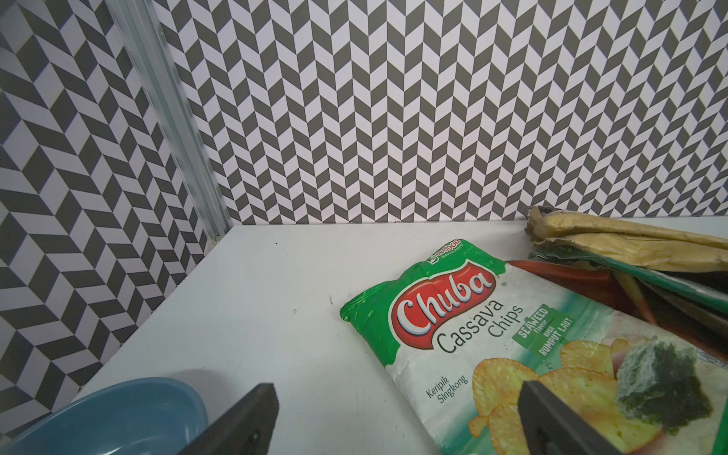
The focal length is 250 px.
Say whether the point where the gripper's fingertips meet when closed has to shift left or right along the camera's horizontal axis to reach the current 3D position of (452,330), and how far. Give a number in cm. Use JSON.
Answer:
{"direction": "right", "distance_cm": 7.7}

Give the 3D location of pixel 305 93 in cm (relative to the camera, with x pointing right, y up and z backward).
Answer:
(-11.2, 21.1, -39.9)

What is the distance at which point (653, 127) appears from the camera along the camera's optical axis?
44.4 cm

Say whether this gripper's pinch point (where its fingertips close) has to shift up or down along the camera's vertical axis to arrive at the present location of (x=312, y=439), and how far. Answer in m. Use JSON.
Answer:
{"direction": "down", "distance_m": 0.102}

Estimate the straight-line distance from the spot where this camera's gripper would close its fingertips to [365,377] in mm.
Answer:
167

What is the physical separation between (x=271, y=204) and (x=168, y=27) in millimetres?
268

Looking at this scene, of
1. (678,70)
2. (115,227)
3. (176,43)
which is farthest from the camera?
(678,70)

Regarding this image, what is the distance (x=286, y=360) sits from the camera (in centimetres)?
25.9

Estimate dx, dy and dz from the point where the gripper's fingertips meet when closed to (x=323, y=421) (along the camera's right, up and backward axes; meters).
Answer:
(-0.046, -0.095, -0.119)

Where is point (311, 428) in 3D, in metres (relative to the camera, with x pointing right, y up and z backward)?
(-0.054, -0.148, -0.210)

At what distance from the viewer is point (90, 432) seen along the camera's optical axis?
0.640 feet

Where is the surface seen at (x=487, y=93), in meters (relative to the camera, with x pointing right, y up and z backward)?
(0.176, 0.215, -0.409)

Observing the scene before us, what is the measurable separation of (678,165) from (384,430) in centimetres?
68.1

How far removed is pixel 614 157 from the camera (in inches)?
18.44

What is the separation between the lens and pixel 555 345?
23.7 cm

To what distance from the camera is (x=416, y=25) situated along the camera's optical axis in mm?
361

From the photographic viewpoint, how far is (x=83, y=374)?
29.4 cm

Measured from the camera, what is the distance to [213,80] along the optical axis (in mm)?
385

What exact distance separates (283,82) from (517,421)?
47.7 cm

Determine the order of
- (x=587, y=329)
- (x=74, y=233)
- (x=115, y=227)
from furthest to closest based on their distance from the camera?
(x=115, y=227) → (x=74, y=233) → (x=587, y=329)

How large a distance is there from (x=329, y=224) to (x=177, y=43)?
0.329 meters

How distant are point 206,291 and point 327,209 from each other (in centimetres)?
24.2

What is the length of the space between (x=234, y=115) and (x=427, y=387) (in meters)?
0.452

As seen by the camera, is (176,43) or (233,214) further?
(233,214)

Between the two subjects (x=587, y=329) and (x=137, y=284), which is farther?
(x=137, y=284)

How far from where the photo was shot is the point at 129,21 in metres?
0.317

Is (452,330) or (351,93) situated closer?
(452,330)
